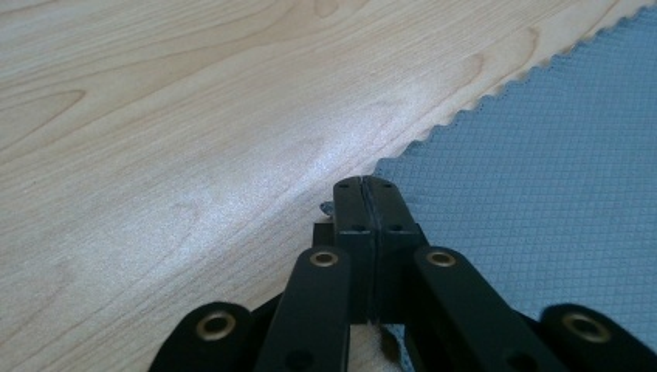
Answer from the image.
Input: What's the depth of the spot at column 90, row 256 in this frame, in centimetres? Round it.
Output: about 11 centimetres
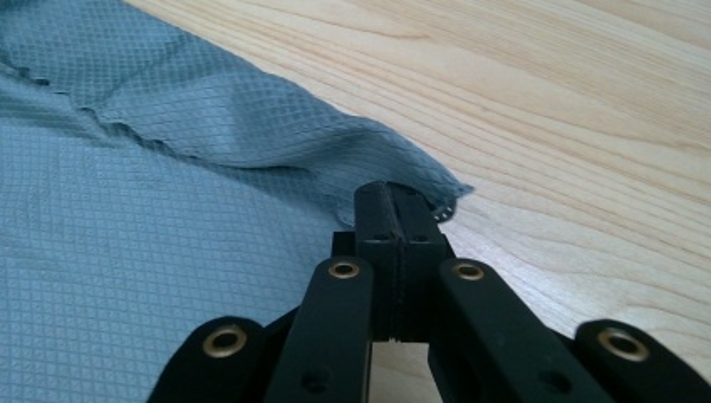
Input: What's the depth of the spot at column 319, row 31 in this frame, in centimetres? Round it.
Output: about 16 centimetres
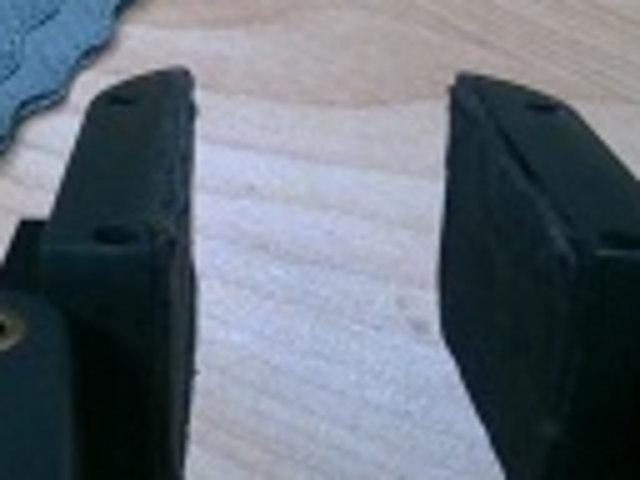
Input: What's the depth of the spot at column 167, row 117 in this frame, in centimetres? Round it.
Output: about 9 centimetres
